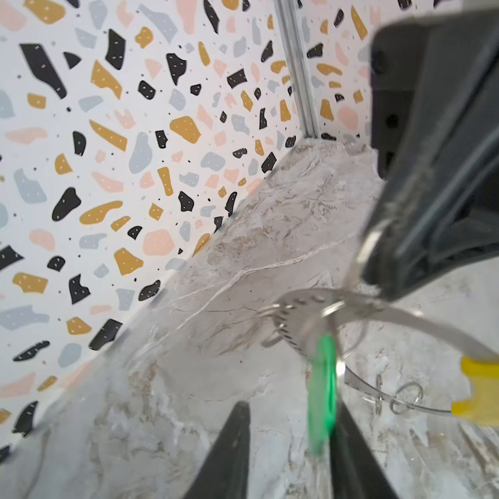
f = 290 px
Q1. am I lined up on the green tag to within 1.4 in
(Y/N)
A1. Y

